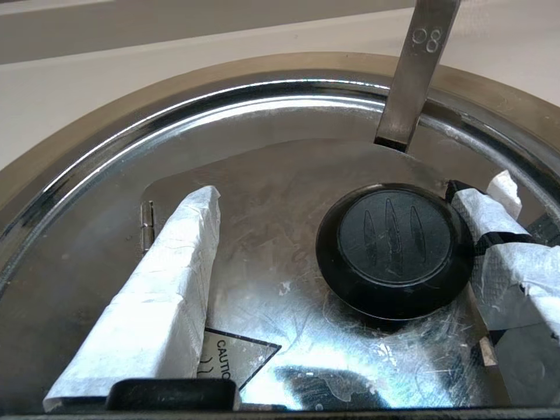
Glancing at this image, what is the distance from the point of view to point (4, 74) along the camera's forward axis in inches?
9.09

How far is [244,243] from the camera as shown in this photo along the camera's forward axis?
142mm

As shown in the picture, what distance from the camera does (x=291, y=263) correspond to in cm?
13.6

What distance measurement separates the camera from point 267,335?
4.87 inches

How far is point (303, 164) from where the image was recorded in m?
0.159

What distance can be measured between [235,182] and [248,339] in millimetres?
64

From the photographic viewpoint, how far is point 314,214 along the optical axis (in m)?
0.144

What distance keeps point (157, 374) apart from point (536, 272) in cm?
7.9

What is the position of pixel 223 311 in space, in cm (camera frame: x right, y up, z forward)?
(-1.9, -3.4, 12.8)

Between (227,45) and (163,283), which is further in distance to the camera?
(227,45)

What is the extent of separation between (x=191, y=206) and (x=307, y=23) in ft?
0.554

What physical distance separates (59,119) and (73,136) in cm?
3.3

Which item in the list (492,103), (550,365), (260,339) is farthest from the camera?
(492,103)

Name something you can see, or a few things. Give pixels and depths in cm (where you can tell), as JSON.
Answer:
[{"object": "lid", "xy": [279, 174], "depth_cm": 15.7}, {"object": "black knob", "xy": [394, 245]}]

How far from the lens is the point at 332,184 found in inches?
5.94

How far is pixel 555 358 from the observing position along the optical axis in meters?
0.064

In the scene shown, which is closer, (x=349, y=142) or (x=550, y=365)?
(x=550, y=365)

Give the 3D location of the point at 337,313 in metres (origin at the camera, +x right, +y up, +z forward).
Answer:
(0.019, -0.034, 0.121)
